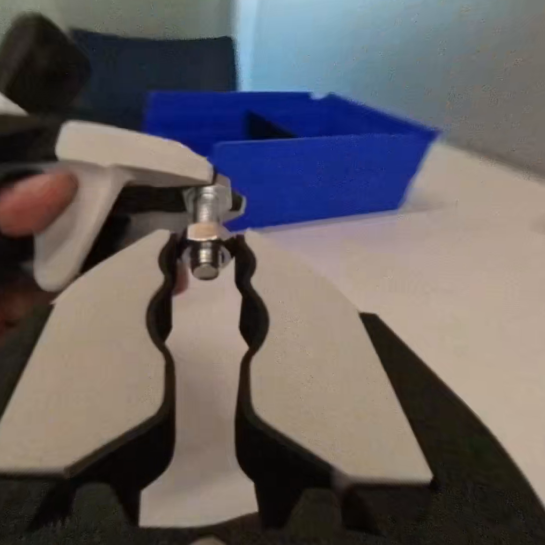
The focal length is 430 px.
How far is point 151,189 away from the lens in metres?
0.16

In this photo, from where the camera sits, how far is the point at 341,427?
7.1cm

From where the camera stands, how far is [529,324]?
0.40m

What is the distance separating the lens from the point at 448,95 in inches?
34.14

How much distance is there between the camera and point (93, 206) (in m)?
0.14

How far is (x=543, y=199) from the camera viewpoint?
667mm

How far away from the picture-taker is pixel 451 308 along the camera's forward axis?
399mm

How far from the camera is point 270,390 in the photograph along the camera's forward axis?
7.5cm

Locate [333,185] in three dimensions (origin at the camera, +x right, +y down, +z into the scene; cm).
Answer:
(6.0, -9.5, 48.1)

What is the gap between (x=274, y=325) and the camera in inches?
3.48
